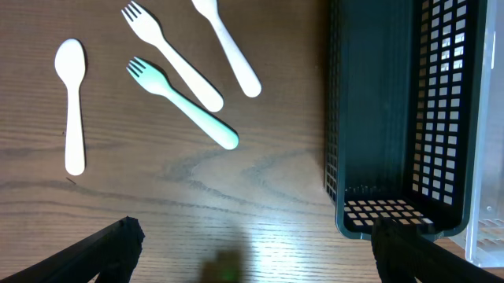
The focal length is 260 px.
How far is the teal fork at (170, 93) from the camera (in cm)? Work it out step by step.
True size ~ 16.0 cm
Opposite edges: (130, 62), (236, 146)
Size in pixels = sqrt((236 - 130)**2 + (146 - 62)**2) = 135 px
Distance = focal length * true size / size in pixels = 260 * 16.0 / 135 = 30.8 cm
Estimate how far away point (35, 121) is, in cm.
30.4
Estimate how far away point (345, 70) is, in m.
0.223
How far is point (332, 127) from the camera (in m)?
0.270
